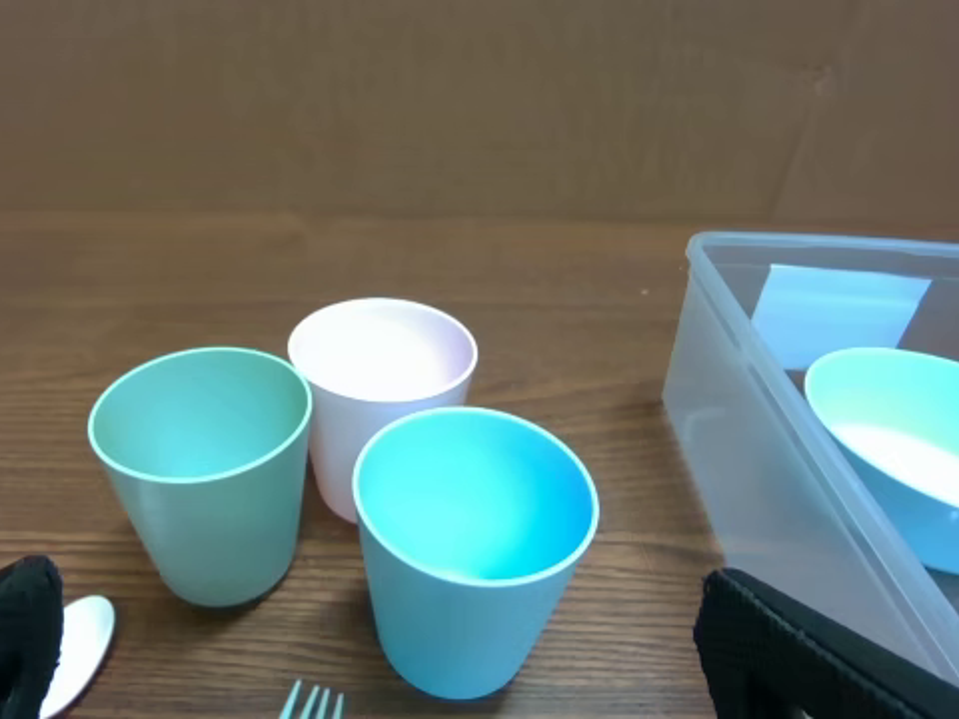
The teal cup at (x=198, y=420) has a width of 68 mm.
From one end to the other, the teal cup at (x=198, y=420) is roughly 99 mm.
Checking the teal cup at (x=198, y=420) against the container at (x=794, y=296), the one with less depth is the teal cup.
